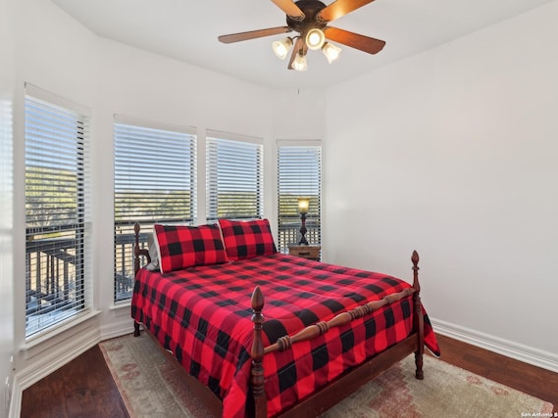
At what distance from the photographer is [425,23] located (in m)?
2.65

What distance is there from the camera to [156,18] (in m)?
2.66

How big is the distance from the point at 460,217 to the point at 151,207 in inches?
128

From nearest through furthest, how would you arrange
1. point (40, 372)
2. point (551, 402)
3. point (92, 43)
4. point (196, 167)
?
point (551, 402), point (40, 372), point (92, 43), point (196, 167)

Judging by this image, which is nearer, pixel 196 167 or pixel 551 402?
pixel 551 402

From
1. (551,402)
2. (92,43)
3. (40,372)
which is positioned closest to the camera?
(551,402)

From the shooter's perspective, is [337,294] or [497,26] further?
[497,26]

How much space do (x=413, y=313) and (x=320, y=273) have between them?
0.79m

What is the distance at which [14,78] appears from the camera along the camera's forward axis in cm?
219

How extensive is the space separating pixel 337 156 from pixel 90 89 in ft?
9.49

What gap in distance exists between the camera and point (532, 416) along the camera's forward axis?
1.79 metres

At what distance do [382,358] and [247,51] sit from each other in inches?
124

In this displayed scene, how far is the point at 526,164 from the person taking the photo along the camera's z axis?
2.47 m

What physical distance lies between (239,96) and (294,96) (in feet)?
2.60

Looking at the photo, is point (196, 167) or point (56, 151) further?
point (196, 167)

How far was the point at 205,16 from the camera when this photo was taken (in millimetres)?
2604

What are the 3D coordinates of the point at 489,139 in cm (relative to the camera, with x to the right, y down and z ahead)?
(197, -65, 269)

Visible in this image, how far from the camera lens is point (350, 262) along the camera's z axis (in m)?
3.93

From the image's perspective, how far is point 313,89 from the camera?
4201mm

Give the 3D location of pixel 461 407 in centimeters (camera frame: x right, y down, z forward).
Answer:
(119, 130, 189)

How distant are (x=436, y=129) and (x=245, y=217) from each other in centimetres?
254

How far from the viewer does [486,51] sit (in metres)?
2.69

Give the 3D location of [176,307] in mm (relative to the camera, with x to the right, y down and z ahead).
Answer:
(-712, 690, 2101)
